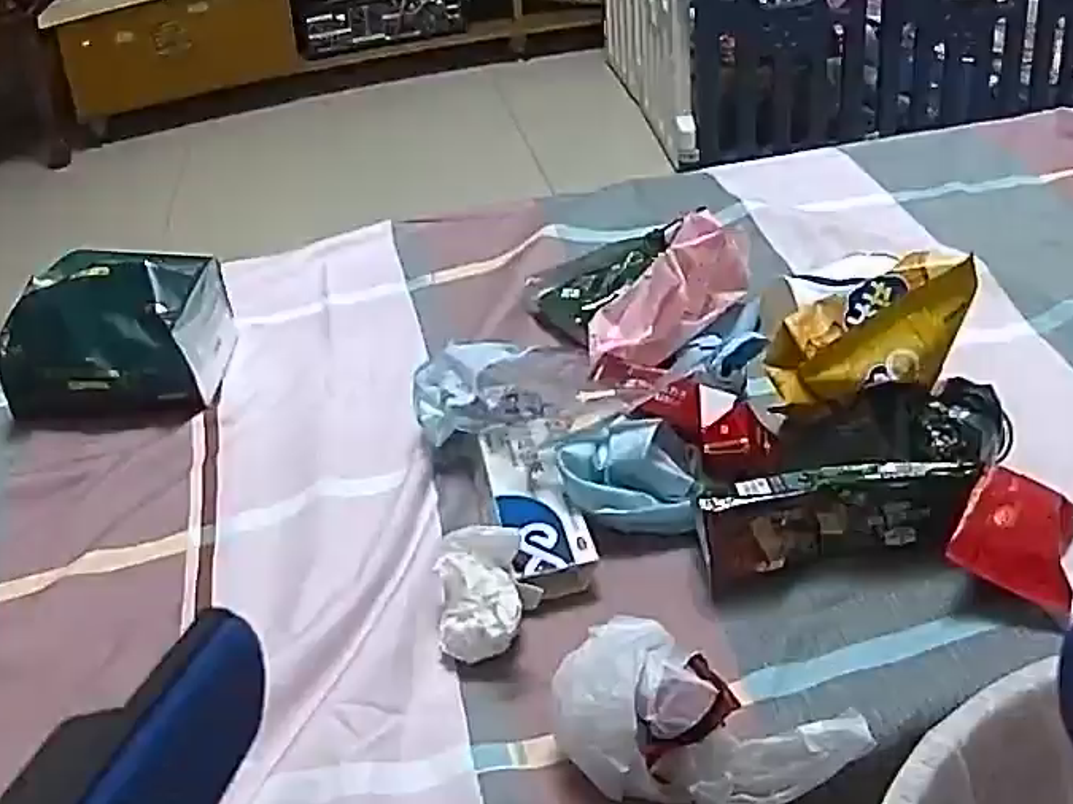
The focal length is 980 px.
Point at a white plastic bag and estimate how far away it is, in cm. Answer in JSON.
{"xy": [650, 714], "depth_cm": 34.9}
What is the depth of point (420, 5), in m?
2.371
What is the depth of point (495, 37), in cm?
247.0
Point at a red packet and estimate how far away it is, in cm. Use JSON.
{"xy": [1013, 539], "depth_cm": 43.7}
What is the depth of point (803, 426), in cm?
56.3
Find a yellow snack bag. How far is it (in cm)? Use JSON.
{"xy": [878, 316], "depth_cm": 49.3}
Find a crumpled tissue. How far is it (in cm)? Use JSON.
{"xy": [476, 603], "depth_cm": 42.7}
